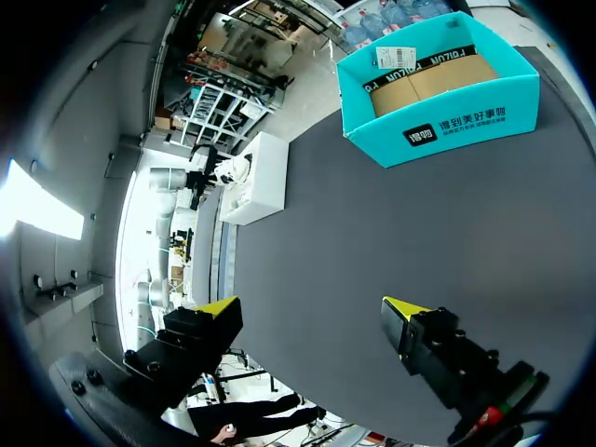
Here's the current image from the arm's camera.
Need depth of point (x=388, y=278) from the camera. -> 38.4 centimeters
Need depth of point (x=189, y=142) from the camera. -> 403.0 centimeters
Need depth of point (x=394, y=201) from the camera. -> 40.1 centimeters
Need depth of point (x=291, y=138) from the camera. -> 240.6 centimeters
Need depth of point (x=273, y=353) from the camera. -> 64.7 centimeters
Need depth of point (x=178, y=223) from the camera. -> 360.5 centimeters
